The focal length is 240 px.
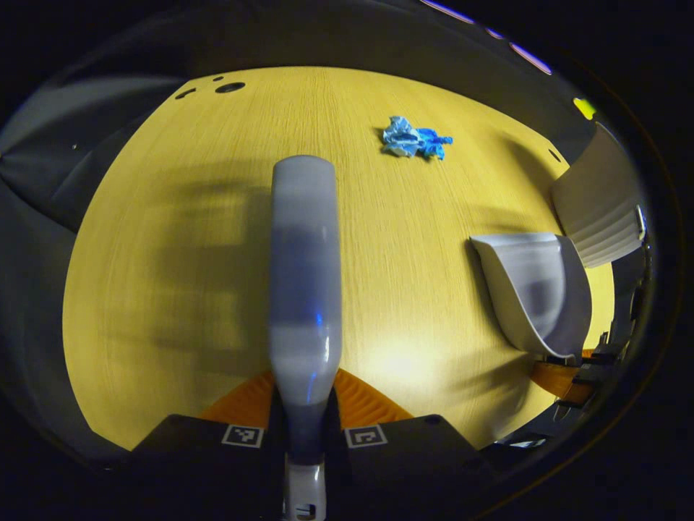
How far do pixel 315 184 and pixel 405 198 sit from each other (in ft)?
0.35

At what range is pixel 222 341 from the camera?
0.14m

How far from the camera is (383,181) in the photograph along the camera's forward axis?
20.4 centimetres

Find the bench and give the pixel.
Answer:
[190, 239]

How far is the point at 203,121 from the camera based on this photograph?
8.16 inches

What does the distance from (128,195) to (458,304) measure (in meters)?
0.35

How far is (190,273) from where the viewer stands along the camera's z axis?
0.15m

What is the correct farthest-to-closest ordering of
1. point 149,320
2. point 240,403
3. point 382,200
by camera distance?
point 382,200, point 149,320, point 240,403

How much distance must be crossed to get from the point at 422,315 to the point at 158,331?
0.676 ft

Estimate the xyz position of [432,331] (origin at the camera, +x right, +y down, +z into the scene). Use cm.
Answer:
(6.9, 6.1, 16.4)

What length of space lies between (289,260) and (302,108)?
0.26 m

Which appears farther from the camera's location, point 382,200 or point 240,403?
point 382,200

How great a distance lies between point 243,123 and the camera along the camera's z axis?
0.699 ft

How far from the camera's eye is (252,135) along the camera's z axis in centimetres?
20.5

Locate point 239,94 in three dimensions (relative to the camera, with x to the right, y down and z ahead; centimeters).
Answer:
(-14.9, -30.1, 24.3)

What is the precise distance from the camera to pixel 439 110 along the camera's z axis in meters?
0.30

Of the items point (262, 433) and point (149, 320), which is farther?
point (149, 320)

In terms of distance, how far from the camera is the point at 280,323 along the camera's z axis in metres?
0.10
